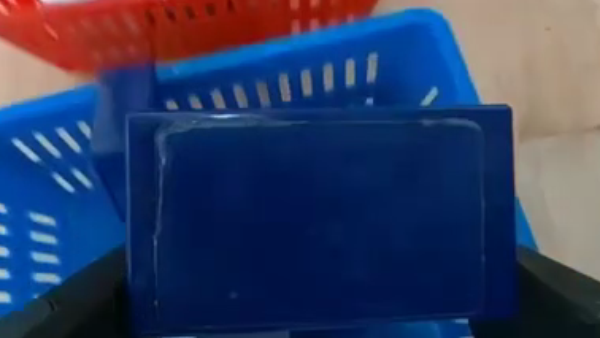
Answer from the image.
- distance from the surface at (162, 321) to the surface at (416, 48) in cm? Tell me briefly.
- They're about 11.0 centimetres apart.
- How long would a straight line from the surface at (230, 321) to the surface at (137, 46) be in cm? Tell me briefly.
- I get 13.4 centimetres.
- In three-dimensional space, how far apart are the surface at (599, 213) and the surface at (153, 275) in cm? Tell me briefly.
- My estimate is 16.8 centimetres.
- Distance of the surface at (189, 96) from the lens in cm? Tell me briefly.
- About 14.9 centimetres.
- Depth to the surface at (599, 213), please. Use cm. Tell me briefly.
- 18.5 centimetres or so.
- Which is at a greater distance from the camera, the surface at (230, 321) or the surface at (416, 48)? Tell me briefly.
- The surface at (416, 48).
- For my depth test, please say which of the surface at (162, 321) and the surface at (137, 46) is the farther object. Tell me briefly.
- The surface at (137, 46) is the farther one.
- Compute the depth of the surface at (153, 275) in camera coordinates. Use cm. Tell me briefly.
- Estimated at 7.4 centimetres.
